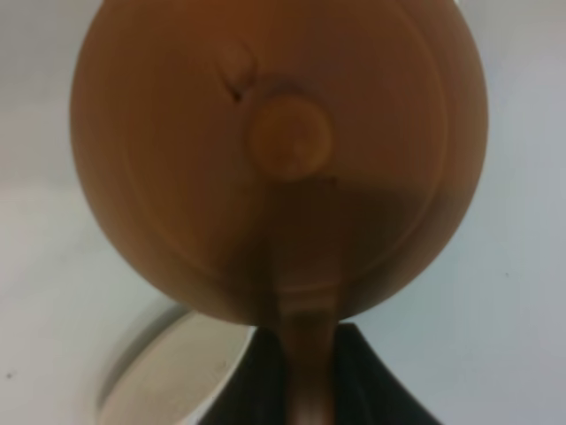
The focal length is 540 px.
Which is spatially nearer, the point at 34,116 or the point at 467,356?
the point at 34,116

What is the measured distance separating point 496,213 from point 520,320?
0.388ft

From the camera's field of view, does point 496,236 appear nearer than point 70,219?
No

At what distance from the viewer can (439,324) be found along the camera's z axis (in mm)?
429

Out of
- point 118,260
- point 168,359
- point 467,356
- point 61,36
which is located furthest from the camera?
point 467,356

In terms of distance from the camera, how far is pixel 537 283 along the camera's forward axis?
405 mm

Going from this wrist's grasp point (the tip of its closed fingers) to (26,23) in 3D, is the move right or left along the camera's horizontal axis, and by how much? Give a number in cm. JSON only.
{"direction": "left", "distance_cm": 8.0}

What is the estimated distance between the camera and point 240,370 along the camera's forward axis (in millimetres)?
96

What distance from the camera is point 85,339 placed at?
25.8 centimetres

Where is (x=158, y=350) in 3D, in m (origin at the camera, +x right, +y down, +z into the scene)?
(-0.072, 0.078, 0.309)

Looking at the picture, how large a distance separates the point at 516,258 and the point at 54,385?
0.31 m

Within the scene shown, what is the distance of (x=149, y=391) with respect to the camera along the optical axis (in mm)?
327

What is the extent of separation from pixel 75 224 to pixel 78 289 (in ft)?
0.11

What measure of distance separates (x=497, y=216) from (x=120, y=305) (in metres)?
0.25

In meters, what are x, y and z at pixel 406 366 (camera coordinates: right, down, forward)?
(0.103, 0.129, 0.459)

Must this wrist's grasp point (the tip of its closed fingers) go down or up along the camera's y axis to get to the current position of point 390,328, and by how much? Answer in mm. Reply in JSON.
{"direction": "down", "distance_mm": 60}

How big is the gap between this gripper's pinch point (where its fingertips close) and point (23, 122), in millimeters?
122

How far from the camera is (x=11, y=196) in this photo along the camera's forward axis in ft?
0.62

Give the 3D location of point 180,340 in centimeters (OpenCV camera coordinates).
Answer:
(-6.2, 7.5, 32.1)

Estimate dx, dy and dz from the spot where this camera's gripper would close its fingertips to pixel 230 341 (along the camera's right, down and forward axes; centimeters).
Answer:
(-4.0, 5.8, 25.0)

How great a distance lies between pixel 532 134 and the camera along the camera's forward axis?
0.33 meters

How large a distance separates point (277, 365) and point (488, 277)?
0.34m

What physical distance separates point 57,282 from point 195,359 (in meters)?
0.14

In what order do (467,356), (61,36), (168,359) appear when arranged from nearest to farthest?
(61,36) < (168,359) < (467,356)

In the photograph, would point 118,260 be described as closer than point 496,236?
Yes

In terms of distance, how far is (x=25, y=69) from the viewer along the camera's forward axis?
0.556ft

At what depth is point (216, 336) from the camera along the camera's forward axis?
35.2cm
